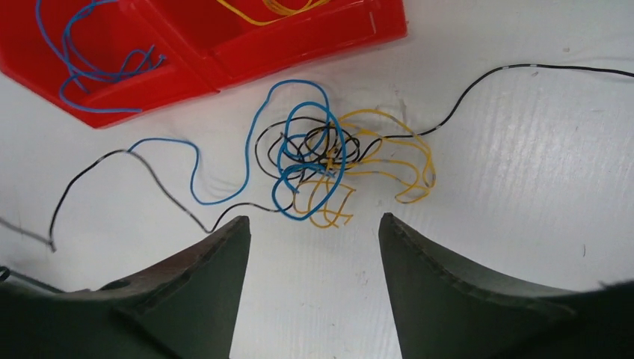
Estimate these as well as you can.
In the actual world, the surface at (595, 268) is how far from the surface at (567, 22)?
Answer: 13.5 cm
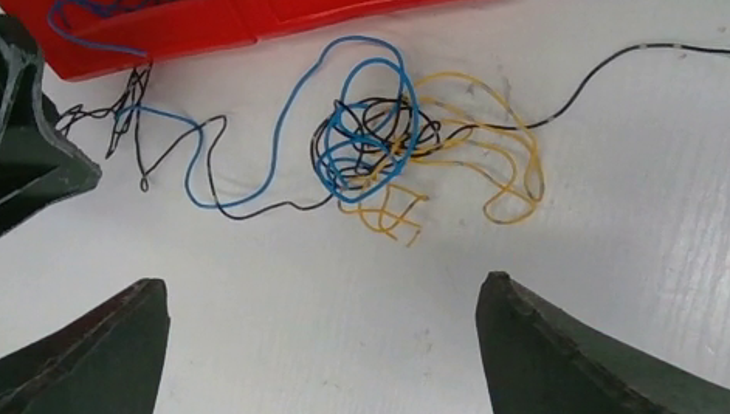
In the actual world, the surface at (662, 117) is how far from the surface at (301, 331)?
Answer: 19.3 cm
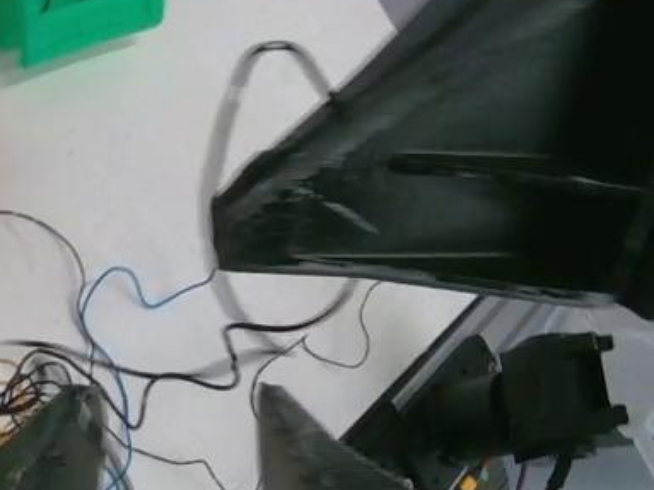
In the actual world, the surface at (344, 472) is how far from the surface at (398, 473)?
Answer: 48.7 cm
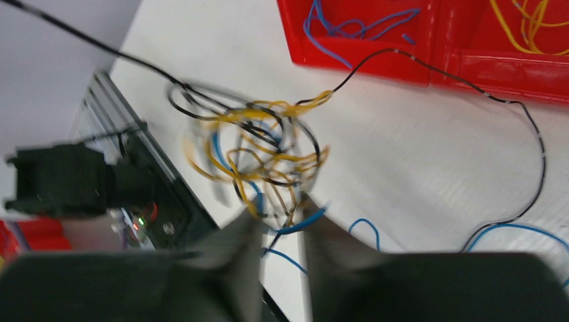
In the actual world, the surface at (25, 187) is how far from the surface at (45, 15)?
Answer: 32.9 cm
